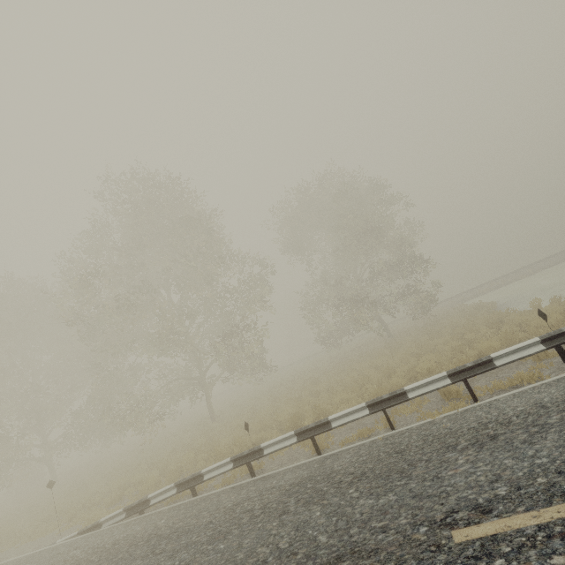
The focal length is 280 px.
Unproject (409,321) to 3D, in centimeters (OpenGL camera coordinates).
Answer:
(1392, -432, -3105)

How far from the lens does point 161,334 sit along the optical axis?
59.1 ft

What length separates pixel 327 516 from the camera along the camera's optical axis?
438cm

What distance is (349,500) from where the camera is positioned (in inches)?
179

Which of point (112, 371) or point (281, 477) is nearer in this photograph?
point (281, 477)

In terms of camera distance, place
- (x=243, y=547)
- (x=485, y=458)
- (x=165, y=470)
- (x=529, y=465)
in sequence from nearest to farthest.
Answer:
(x=529, y=465)
(x=485, y=458)
(x=243, y=547)
(x=165, y=470)

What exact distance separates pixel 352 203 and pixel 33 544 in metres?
28.1

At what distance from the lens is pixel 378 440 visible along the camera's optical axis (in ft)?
21.1

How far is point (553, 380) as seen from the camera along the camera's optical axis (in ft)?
19.1

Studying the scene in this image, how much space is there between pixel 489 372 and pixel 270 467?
6.84 metres

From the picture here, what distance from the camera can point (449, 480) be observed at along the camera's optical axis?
158 inches

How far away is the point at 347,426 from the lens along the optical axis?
342 inches

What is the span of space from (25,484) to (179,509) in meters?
29.7

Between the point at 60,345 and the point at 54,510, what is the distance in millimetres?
14619

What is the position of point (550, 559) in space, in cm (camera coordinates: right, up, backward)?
(236, -244, -249)

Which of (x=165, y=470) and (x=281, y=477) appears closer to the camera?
(x=281, y=477)

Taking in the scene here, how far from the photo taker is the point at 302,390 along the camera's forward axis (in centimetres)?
1677

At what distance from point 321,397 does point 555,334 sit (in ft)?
31.9

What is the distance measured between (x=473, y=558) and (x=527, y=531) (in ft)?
1.98

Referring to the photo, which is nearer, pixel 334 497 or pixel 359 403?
pixel 334 497

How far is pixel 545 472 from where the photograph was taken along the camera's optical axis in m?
3.44

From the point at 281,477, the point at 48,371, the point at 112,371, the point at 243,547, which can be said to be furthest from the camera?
the point at 48,371
